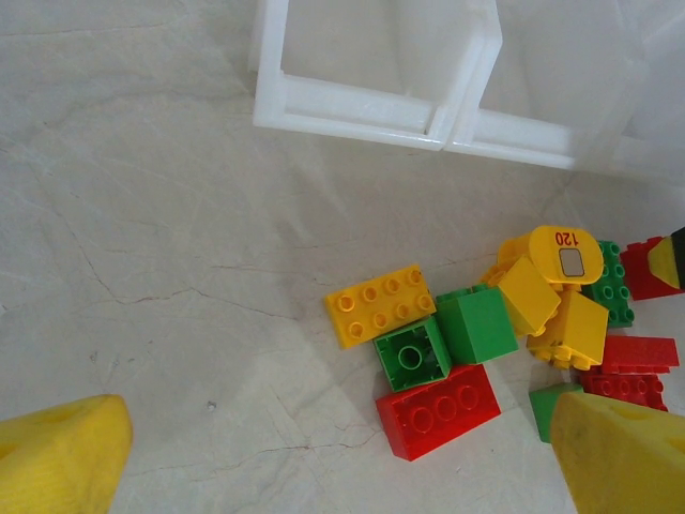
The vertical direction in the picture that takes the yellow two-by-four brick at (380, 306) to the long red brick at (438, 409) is down.
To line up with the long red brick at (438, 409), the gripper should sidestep right.
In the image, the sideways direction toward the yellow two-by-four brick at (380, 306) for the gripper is right.
